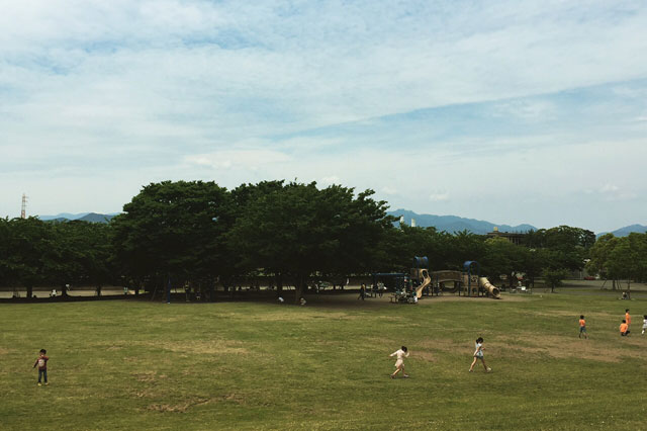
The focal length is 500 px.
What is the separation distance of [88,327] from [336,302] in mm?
29052

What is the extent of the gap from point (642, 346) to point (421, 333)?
13.2 metres

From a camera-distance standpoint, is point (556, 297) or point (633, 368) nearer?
point (633, 368)

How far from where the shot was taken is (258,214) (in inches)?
2174

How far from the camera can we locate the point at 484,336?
109 ft

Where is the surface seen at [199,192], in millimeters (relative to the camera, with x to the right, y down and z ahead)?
(-14776, -2714, 59688)

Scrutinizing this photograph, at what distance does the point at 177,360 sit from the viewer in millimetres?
24703

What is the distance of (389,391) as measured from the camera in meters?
20.1

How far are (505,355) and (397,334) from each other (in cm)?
815

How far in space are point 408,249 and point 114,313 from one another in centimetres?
4569

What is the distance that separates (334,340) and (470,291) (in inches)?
1787

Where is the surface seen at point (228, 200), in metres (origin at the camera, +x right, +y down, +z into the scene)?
(-12.13, -1.88, 64.19)

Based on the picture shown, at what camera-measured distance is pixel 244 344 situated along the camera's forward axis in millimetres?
28984

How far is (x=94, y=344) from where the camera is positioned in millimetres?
28266

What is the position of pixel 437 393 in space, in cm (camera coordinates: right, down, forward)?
(454, 709, 1998)

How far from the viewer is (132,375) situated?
21.7 meters

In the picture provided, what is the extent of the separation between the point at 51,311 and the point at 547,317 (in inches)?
1727

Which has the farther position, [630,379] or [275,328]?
[275,328]

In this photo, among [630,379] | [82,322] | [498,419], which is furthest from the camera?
[82,322]

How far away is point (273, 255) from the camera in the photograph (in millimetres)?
52938

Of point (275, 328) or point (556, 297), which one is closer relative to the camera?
point (275, 328)

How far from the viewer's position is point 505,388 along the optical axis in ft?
68.5

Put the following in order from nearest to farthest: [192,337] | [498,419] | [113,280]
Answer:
1. [498,419]
2. [192,337]
3. [113,280]
